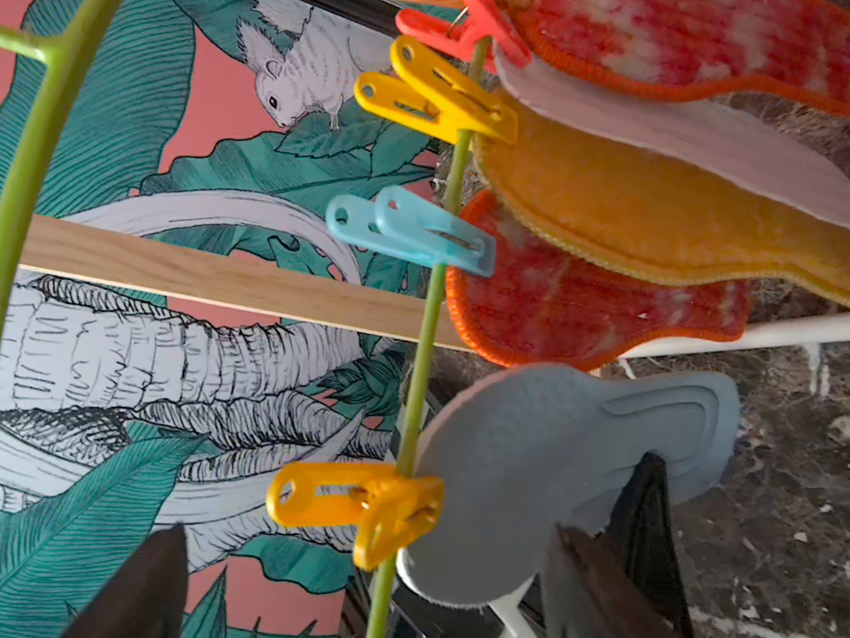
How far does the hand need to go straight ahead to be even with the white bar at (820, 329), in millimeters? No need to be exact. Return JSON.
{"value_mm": 170}
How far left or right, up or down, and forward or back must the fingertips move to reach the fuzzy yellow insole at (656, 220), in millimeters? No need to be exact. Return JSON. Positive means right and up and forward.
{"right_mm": 104, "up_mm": 7, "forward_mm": 115}
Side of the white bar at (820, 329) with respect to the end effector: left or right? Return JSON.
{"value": "right"}
